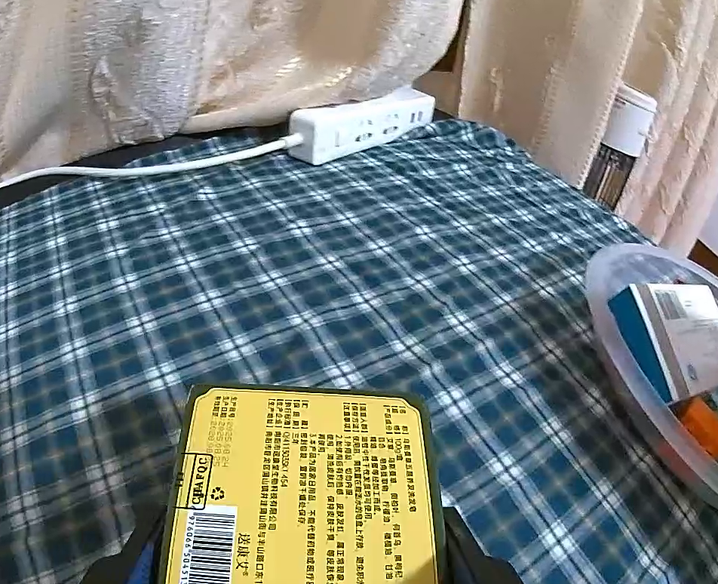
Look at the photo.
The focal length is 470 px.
Nearer to camera: the spot at pixel x=498, y=499, or the flat yellow-and-green box at x=302, y=513?
=> the flat yellow-and-green box at x=302, y=513
Can you tell how far the power strip at x=363, y=125 is from the camera? In inches, please. Roughly is fine. Say it as you would aloud.
=> sixteen inches
what is distance of the spot at pixel x=98, y=118 to the camera
In inches, please. Roughly is fine. Say it as you would aloud.
=> thirteen inches
